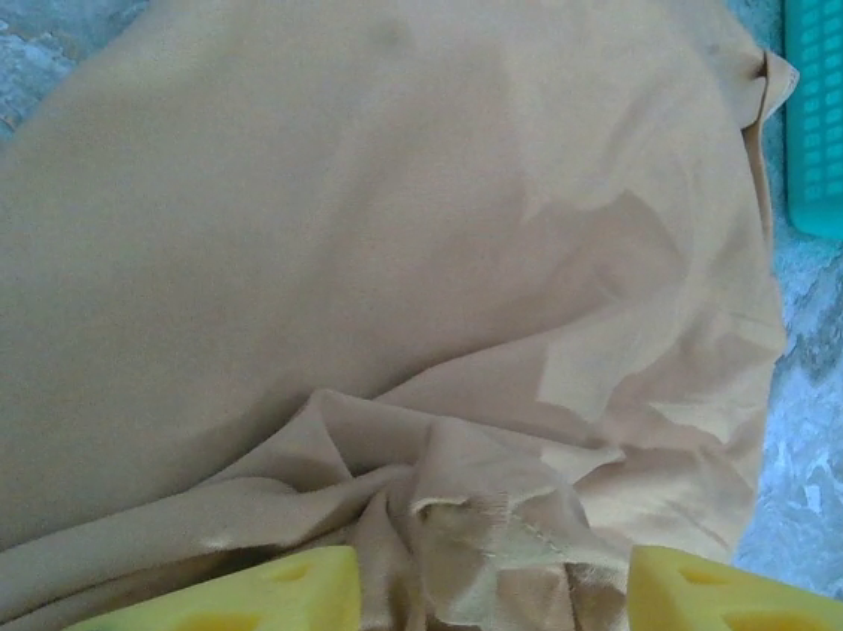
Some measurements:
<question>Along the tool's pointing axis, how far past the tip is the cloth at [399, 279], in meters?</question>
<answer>0.085m</answer>
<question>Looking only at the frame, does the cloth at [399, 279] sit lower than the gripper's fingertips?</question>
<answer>no</answer>
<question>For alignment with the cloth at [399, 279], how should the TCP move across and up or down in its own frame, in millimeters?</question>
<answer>left by 26mm, then up by 22mm</answer>
